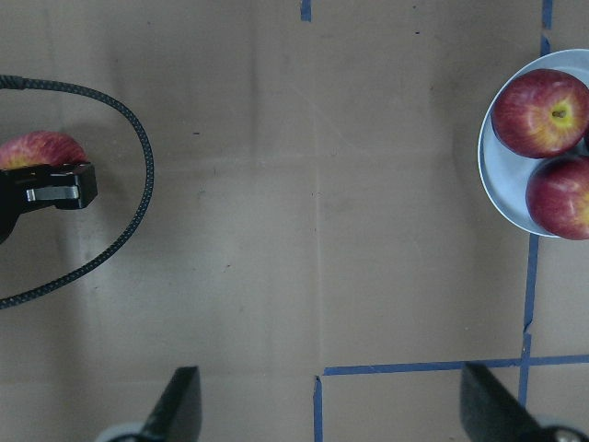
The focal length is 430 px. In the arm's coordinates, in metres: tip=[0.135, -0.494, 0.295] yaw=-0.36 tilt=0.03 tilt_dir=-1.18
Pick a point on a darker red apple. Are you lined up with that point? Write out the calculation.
Darker red apple: pixel (557, 192)
Spot straight below the gripper: (304, 242)
Offset right in the picture ≈ 0.233 m
Offset up in the picture ≈ 0.049 m
Picture right, in the arm's axes = (cos(yaw), sin(yaw)) = (cos(-0.36), sin(-0.36)) = (0.936, -0.352)
Picture up, in the arm's axes = (-sin(yaw), cos(yaw)) = (0.352, 0.936)
Move = offset right × picture right + offset up × picture up = 0.233 × (0.936, -0.352) + 0.049 × (0.352, 0.936) = (0.235, -0.036) m
New position = tip + move = (0.135, -0.494) + (0.235, -0.036) = (0.370, -0.530) m
Distance to move = √(0.235² + (-0.036)²) = 0.238 m
Lined up (within 0.02 m)? 0.238 ≥ 0.02, so no
